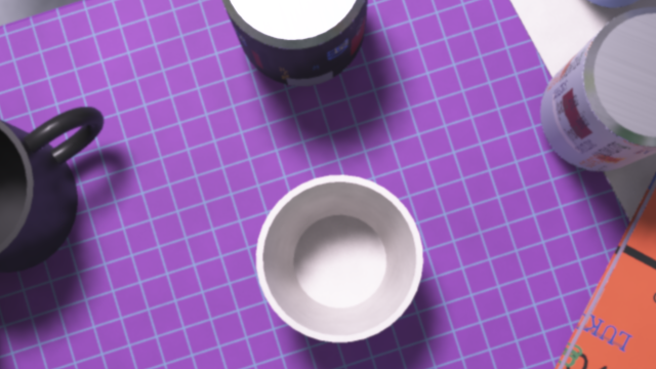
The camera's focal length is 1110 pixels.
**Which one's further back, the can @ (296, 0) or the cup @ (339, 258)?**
the cup

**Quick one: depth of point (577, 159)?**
about 23.9 inches

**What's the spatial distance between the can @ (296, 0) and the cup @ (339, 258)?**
about 6.4 inches

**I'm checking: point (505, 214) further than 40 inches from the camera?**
nope

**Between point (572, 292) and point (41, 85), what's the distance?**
about 12.8 inches

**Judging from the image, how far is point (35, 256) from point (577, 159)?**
about 11.8 inches

